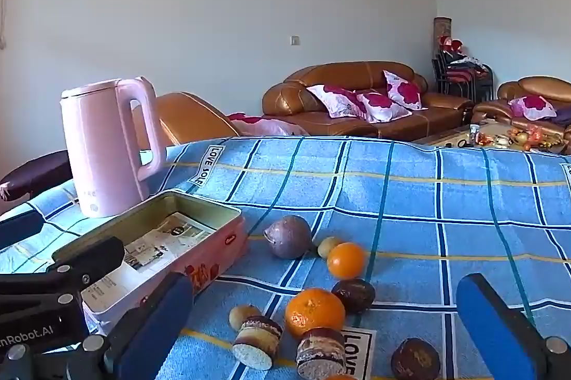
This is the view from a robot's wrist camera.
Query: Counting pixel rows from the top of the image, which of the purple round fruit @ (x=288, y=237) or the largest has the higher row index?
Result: The largest
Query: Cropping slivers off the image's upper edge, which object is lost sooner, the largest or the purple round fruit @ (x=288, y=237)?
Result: The purple round fruit
